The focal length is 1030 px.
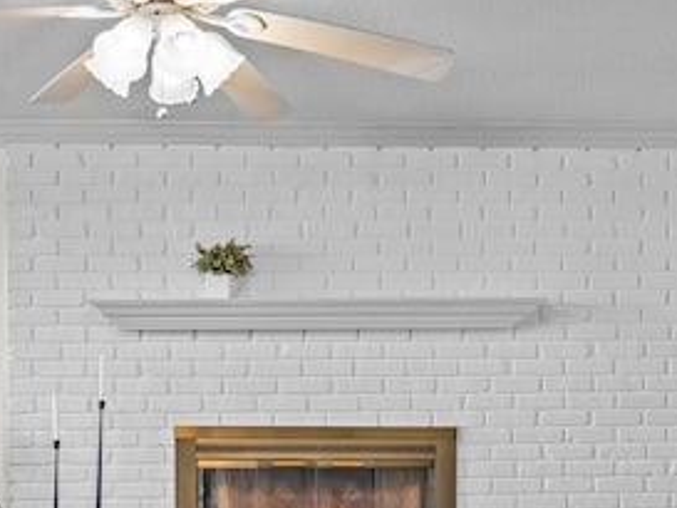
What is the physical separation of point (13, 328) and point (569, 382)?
2.28 m

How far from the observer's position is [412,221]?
14.3ft

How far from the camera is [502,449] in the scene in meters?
4.30

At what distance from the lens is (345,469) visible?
426cm

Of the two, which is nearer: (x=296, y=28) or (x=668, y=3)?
(x=296, y=28)

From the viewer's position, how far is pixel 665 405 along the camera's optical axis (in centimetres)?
442

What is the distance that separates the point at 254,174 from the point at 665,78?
1.54 metres

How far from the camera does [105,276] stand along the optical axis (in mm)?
4114

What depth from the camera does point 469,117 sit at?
4223 millimetres

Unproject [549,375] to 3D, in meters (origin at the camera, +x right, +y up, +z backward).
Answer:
(0.85, -0.51, -4.36)

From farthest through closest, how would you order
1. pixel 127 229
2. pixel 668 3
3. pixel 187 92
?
pixel 127 229 → pixel 668 3 → pixel 187 92

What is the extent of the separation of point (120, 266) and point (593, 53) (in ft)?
6.30

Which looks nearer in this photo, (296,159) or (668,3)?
(668,3)

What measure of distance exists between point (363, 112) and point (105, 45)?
2.13 metres

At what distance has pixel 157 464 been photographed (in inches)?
160

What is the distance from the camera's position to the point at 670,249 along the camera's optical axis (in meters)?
4.50

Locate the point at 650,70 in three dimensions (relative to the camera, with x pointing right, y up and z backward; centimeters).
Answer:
(101, 59, -365)

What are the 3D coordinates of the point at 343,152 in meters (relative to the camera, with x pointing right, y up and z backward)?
(0.01, 0.41, -4.32)

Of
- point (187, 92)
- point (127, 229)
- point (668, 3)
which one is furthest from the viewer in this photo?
point (127, 229)

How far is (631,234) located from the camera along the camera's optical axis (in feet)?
14.7

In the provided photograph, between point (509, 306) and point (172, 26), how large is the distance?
8.03 feet

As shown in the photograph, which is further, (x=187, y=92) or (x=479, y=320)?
(x=479, y=320)

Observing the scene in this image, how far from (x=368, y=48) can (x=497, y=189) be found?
85.2 inches
